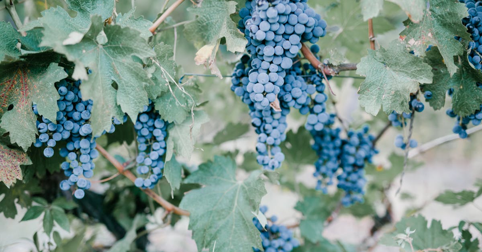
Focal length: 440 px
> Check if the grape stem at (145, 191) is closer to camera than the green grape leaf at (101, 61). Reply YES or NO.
NO
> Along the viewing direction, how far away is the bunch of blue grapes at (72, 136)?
528 mm
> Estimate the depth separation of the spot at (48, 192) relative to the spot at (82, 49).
259 mm
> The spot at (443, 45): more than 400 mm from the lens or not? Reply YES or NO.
YES
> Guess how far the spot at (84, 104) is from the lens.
512 mm
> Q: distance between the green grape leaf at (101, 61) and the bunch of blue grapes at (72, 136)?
110 mm
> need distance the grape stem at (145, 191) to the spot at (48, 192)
206 mm
